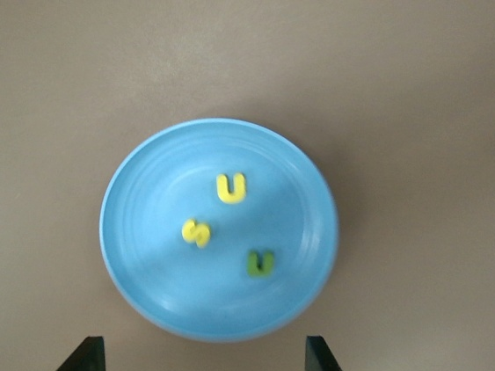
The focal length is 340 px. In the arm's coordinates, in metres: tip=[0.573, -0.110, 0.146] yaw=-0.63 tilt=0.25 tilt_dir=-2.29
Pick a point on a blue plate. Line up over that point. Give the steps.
Blue plate: pixel (163, 282)
Going straight down, the gripper lands at: (219, 230)
Error right in the picture ~ -0.053 m
Error up in the picture ~ -0.048 m
Picture right, in the arm's axes = (cos(yaw), sin(yaw)) = (cos(-0.63), sin(-0.63)) = (0.808, -0.589)
Picture up, in the arm's axes = (-sin(yaw), cos(yaw)) = (0.589, 0.808)
Move = error right * picture right + error up * picture up = -0.053 * (0.808, -0.589) + (-0.048) * (0.589, 0.808) = (-0.071, -0.008) m
Target = tip + move = (0.573, -0.110) + (-0.071, -0.008) = (0.502, -0.118) m
Length of the move = sqrt((-0.071)**2 + (-0.008)**2) = 0.071 m
Lined up before moving (within 0.02 m)? 0.071 >= 0.02, so no
